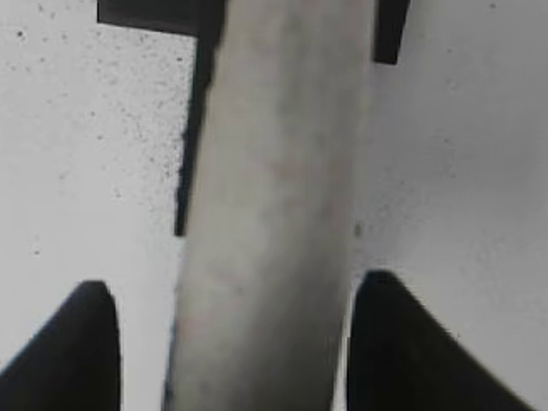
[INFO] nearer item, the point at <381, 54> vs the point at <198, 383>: The point at <198, 383>.
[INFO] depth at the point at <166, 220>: 0.236 meters.
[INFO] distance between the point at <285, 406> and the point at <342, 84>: 0.033 meters.
